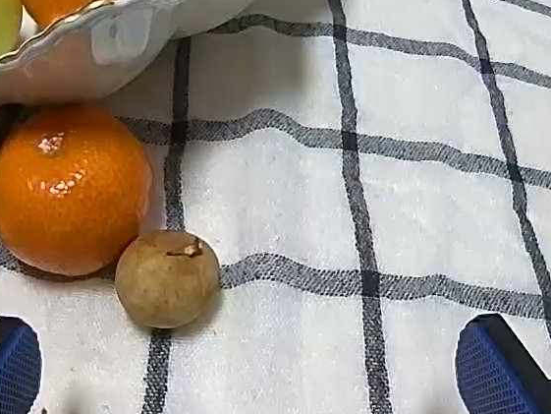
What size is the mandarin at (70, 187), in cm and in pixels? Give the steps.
Physical size ≈ 4.5 cm
Edges: (9, 249), (128, 130)
Size in the image = √((128 - 9)² + (249 - 130)²) = 168 px
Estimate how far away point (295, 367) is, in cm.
15.4
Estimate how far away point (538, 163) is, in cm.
20.2
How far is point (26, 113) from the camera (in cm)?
18.0
